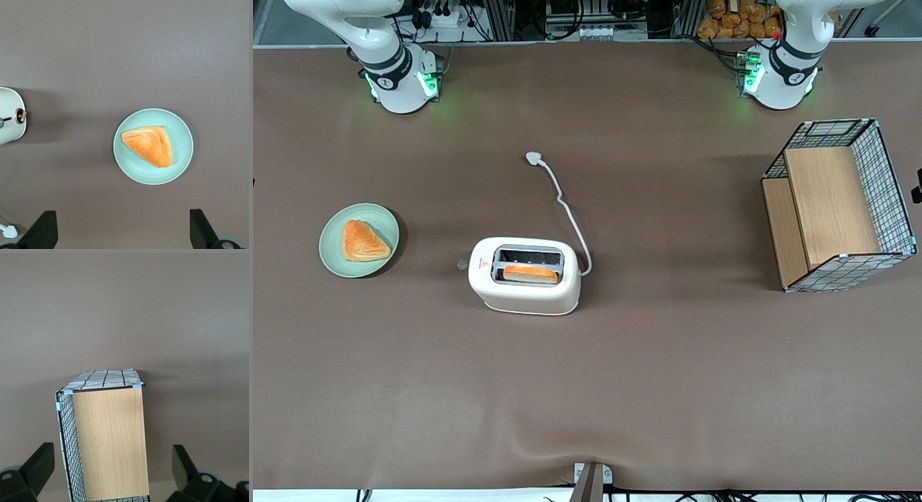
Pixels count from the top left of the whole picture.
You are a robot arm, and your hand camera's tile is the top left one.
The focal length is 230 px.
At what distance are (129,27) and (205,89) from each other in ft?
0.77

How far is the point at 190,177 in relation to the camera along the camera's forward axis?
586 millimetres

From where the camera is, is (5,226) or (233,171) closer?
(233,171)

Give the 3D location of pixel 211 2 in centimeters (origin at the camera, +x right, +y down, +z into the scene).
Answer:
(19.9, -27.8, 50.6)

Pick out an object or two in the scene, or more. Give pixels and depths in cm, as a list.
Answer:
- small brown knob (21, 115): 56.6 cm

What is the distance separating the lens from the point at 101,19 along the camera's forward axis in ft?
1.78

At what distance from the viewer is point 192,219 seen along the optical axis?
0.13m

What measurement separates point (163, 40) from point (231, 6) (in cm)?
17.0

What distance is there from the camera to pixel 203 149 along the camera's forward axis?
1.865 feet

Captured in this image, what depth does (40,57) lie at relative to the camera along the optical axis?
57.6 centimetres

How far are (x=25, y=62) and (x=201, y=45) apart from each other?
43.4 cm

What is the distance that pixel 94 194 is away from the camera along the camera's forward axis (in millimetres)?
626

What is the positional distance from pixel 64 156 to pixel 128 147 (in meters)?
0.18

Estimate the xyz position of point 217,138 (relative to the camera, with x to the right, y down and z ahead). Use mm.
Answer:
(237, 35, 559)

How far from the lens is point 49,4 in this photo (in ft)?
1.80

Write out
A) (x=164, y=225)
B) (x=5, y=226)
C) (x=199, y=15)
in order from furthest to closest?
(x=5, y=226) > (x=164, y=225) > (x=199, y=15)

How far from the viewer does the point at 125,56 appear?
0.55 meters

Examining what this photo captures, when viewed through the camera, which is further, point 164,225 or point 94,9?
point 164,225
